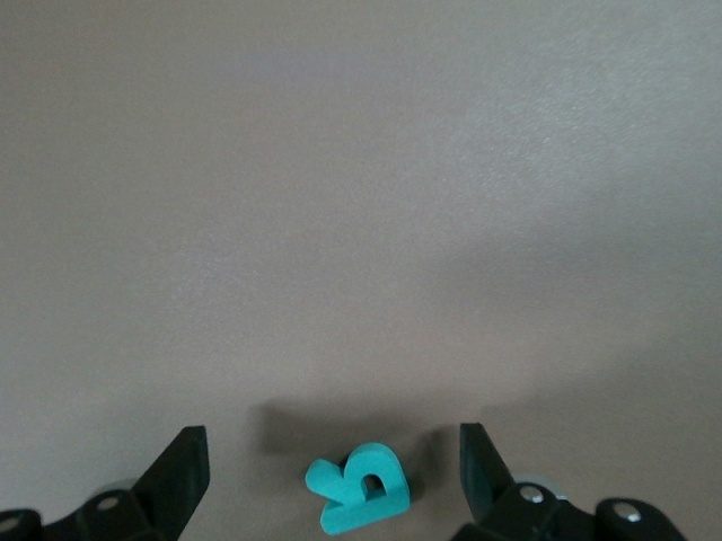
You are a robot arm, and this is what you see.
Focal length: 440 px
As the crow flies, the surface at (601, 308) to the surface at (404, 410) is 8.4 centimeters.
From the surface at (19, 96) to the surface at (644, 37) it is 25.4 centimeters.
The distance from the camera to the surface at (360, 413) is 16.9 centimeters.
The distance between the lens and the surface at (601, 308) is 16.2 centimeters.
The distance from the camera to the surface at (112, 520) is 9.7 centimeters.
